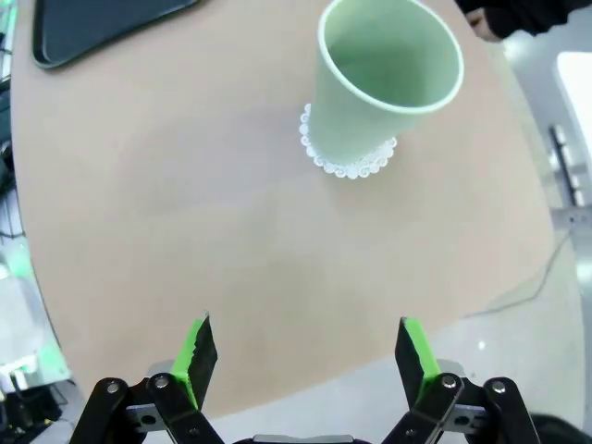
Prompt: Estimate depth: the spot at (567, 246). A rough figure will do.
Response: 130 cm

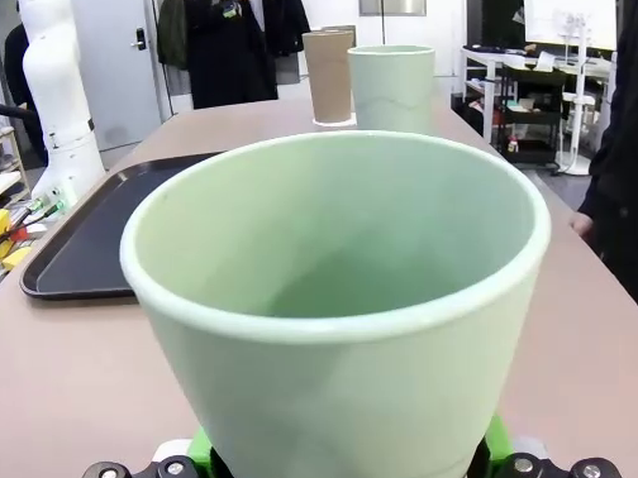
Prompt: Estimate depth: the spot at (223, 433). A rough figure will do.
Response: 8 cm

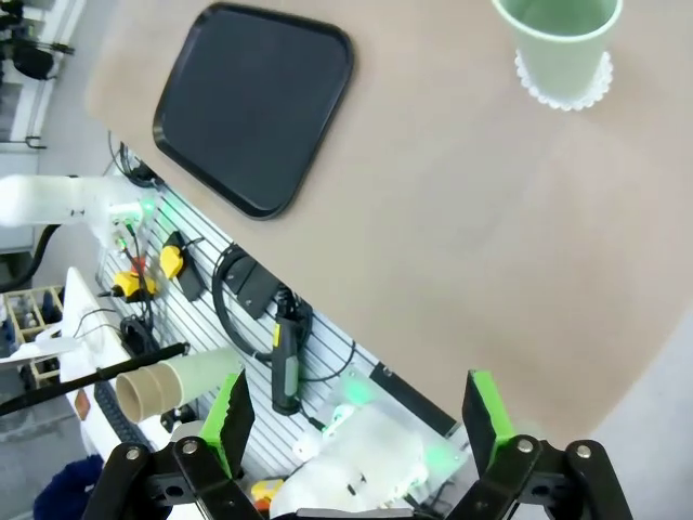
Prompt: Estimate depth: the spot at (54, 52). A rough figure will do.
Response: 257 cm

